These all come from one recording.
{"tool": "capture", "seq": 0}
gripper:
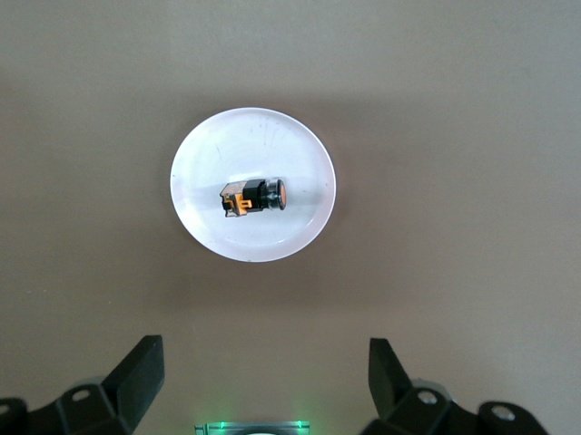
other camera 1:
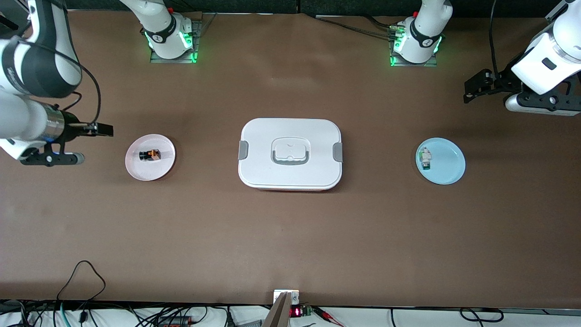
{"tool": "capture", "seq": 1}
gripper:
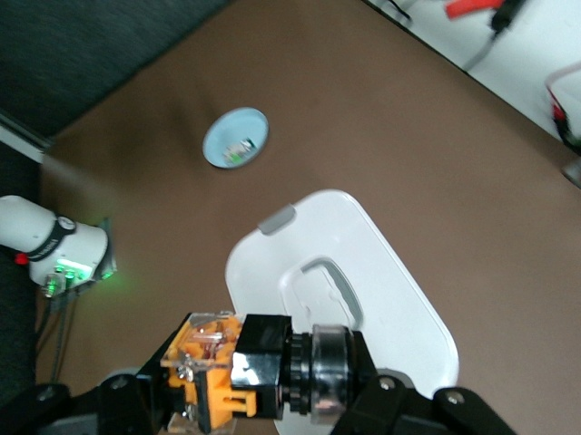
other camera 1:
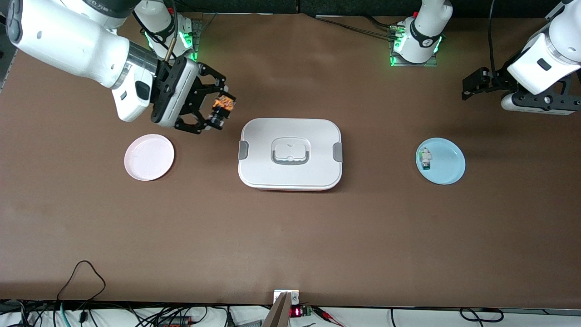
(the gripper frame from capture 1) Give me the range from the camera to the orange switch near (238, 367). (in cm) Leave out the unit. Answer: 11.6
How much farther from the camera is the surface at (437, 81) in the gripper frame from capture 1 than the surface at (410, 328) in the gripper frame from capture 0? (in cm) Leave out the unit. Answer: 24.7
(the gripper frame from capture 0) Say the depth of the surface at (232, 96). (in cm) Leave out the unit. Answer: 36.8
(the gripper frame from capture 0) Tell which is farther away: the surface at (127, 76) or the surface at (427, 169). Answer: surface at (427, 169)
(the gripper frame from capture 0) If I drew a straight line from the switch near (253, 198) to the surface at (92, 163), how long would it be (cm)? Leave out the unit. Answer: 18.9
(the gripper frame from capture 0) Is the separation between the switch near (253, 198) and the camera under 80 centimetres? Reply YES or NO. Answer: YES.
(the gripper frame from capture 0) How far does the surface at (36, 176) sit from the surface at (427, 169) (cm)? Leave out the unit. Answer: 45.1
